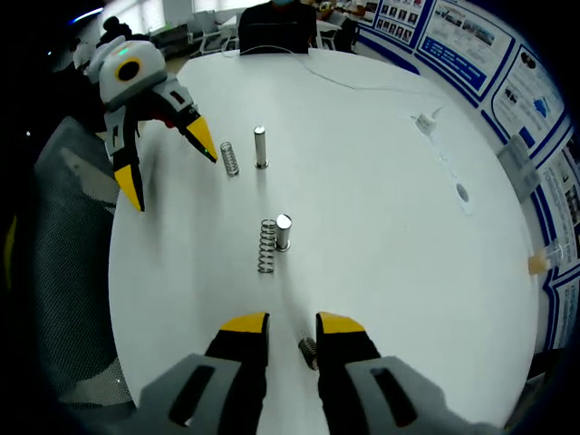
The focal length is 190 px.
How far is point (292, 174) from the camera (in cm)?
22.9
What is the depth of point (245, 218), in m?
0.201
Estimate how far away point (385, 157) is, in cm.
26.2
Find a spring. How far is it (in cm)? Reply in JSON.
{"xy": [268, 226], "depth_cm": 19.8}
